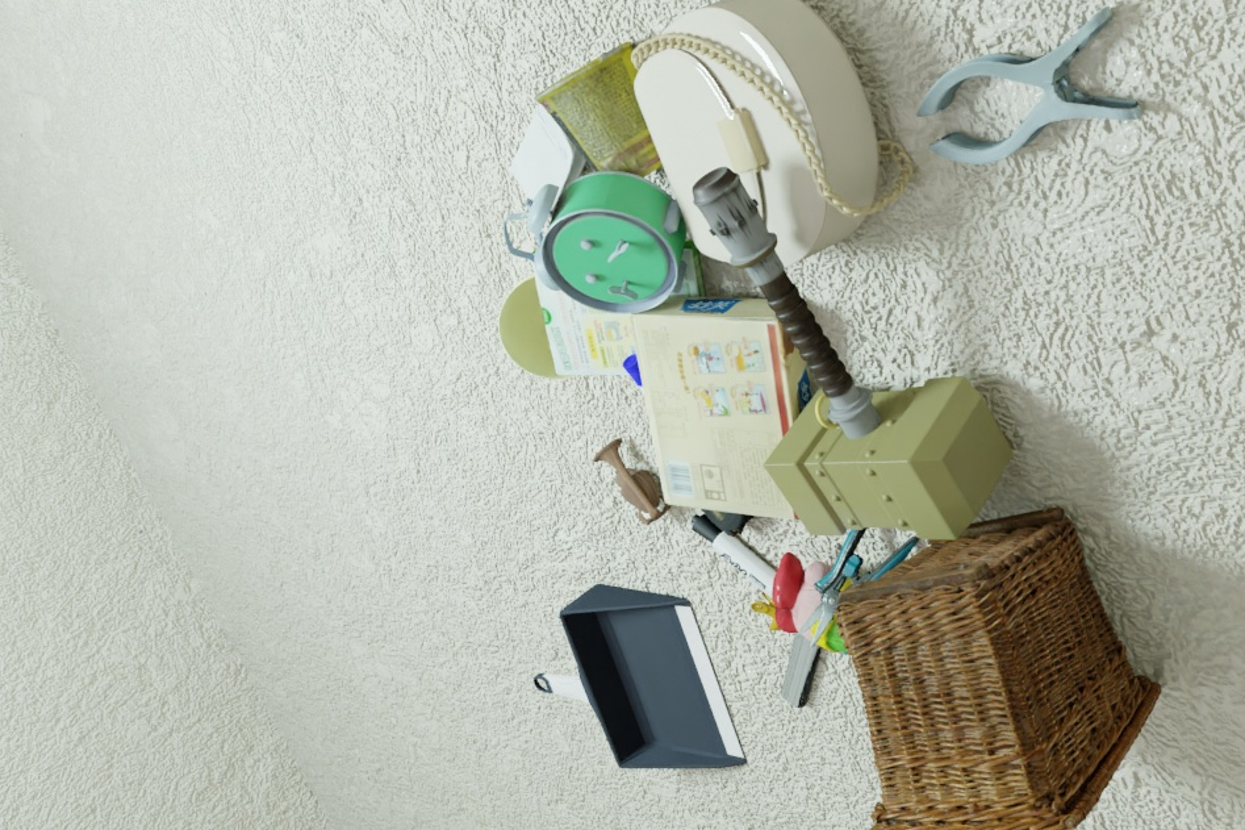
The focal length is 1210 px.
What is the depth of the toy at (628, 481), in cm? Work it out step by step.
Opposite edges: (606, 444), (662, 516)
Physical span across the view ≈ 10.0 cm
Apparent span = √((662 − 606)² + (516 − 444)²) = 91 px
Depth = focal length × physical span / apparent span = 1210 × 10.0 / 91 = 133.0 cm
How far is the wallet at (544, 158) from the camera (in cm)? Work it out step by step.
Opposite edges: (533, 114), (583, 171)
Physical span across the view ≈ 7.6 cm
Apparent span = √((583 − 533)² + (171 − 114)²) = 76 px
Depth = focal length × physical span / apparent span = 1210 × 7.6 / 76 = 121.0 cm
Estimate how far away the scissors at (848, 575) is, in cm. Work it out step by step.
Opposite edges: (913, 535), (835, 652)
Physical span across the view ≈ 13.0 cm
Apparent span = √((913 − 835)² + (652 − 535)²) = 141 px
Depth = focal length × physical span / apparent span = 1210 × 13.0 / 141 = 111.6 cm
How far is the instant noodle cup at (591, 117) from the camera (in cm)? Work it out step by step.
Opposite edges: (582, 66), (647, 175)
Physical span across the view ≈ 11.3 cm
Apparent span = √((647 − 582)² + (175 − 66)²) = 127 px
Depth = focal length × physical span / apparent span = 1210 × 11.3 / 127 = 107.7 cm
